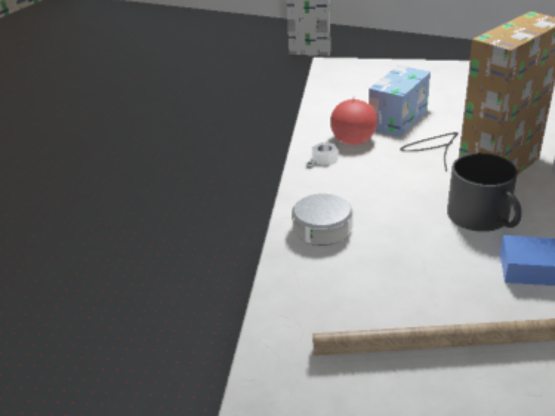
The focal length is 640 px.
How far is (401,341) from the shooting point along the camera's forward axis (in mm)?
692

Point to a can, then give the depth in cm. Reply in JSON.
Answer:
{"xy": [321, 219], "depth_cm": 86.5}

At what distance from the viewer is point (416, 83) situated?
111.0 centimetres

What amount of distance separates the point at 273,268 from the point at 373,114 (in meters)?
0.367

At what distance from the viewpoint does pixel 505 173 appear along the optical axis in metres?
0.898

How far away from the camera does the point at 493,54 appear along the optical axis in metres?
0.841

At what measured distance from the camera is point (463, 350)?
70.1cm

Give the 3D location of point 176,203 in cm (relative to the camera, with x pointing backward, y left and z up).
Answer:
(-252.3, 38.3, 1.6)

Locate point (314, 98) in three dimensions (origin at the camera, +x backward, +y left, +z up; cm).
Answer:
(-126.4, -7.3, 21.4)

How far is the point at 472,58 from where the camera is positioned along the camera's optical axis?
868mm

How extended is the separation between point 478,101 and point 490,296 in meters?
0.288

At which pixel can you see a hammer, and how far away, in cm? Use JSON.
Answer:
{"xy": [490, 333], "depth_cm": 68.9}

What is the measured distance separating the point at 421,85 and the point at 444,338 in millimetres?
573

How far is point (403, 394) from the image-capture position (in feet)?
2.155

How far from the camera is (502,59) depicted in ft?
2.739
